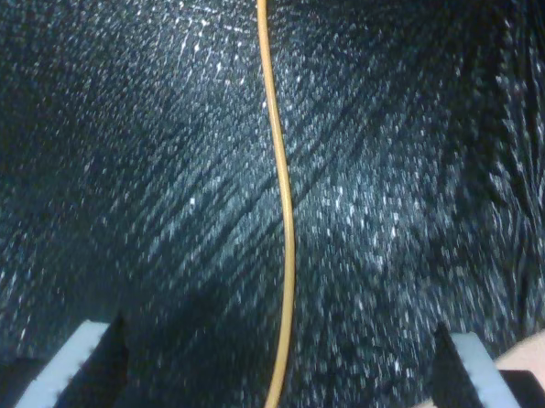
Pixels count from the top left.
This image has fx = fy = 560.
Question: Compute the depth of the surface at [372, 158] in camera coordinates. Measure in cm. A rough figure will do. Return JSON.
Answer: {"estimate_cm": 35}

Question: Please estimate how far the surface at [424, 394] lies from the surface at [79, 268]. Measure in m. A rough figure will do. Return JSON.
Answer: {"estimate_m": 0.23}

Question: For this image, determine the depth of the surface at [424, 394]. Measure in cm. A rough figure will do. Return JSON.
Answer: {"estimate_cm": 33}

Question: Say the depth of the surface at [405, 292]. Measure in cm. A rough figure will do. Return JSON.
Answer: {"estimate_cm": 34}

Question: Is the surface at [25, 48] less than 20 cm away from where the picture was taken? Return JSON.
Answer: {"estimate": false}

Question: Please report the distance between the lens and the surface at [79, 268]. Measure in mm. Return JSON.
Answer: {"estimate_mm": 363}

